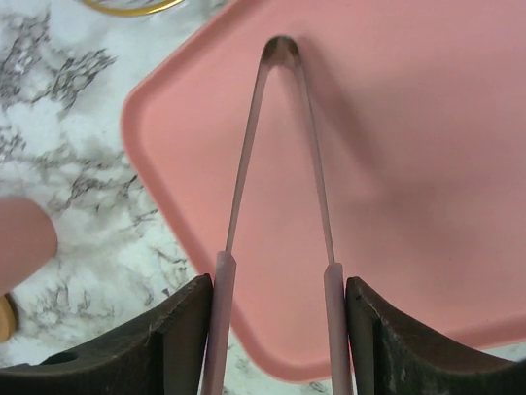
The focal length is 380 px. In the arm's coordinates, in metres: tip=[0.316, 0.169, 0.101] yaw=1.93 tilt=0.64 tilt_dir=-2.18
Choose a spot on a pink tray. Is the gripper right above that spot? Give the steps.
Pink tray: at (461, 107)
Going straight down, the gripper lands at: (344, 222)
Offset right in the image ≈ 0.057 m
Offset up in the image ≈ 0.063 m
Image right, in the arm's axes = (cos(yaw), sin(yaw)) = (cos(1.93), sin(1.93)) = (-0.352, 0.936)
Image up, in the arm's axes = (-sin(yaw), cos(yaw)) = (-0.936, -0.352)
Move = offset right × image right + offset up × image up = 0.057 × (-0.352, 0.936) + 0.063 × (-0.936, -0.352) = (-0.079, 0.031) m
Target = tip + move = (0.316, 0.169) + (-0.079, 0.031) = (0.237, 0.200) m
Distance to move = √((-0.079)² + 0.031²) = 0.085 m
Lined up (within 0.02 m)? 0.085 ≥ 0.02, so no
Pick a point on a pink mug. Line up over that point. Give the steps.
Pink mug: at (19, 240)
Going straight down, the gripper lands at: (344, 222)
Offset right in the image ≈ -0.251 m
Offset up in the image ≈ -0.031 m
Image right, in the arm's axes = (cos(yaw), sin(yaw)) = (cos(1.93), sin(1.93)) = (-0.352, 0.936)
Image up, in the arm's axes = (-sin(yaw), cos(yaw)) = (-0.936, -0.352)
Move = offset right × image right + offset up × image up = -0.251 × (-0.352, 0.936) + (-0.031) × (-0.936, -0.352) = (0.117, -0.224) m
Target = tip + move = (0.316, 0.169) + (0.117, -0.224) = (0.433, -0.055) m
Distance to move = √(0.117² + (-0.224)²) = 0.253 m
Lined up before moving (within 0.02 m)? 0.253 ≥ 0.02, so no
